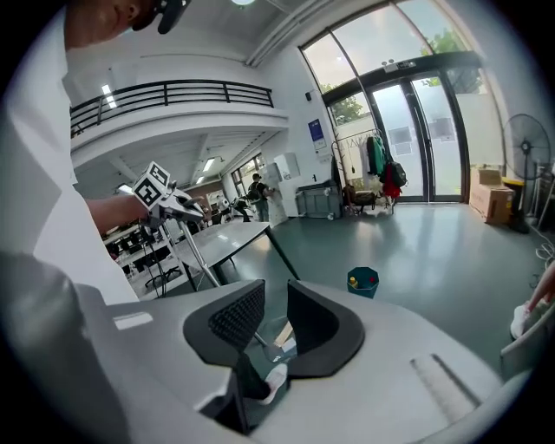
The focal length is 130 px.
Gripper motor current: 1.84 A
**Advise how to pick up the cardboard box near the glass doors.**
Support it from underneath or grip it firmly on two opposite sides, keeping it level in case something is inside or on top.

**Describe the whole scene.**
This is a wide, fisheye view of a bright indoor workspace with a grey-green floor, white walls and a railed upper level. Black gripper fingers are in the foreground, with a table, a bin, a clothes rack and tall glass doors beyond them. A few people are partly visible, and a fan and cardboard box stand on the right.

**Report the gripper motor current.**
The gripper motor current is 1.84 A.

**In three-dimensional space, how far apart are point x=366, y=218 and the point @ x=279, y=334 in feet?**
7.2 feet.

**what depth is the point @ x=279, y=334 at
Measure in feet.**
2.6 feet.

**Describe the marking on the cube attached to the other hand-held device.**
Its faces carry black-and-white square patterns that look like fiducial markers.

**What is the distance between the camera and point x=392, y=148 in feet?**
6.0 feet.

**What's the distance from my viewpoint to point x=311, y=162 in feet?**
9.5 feet.

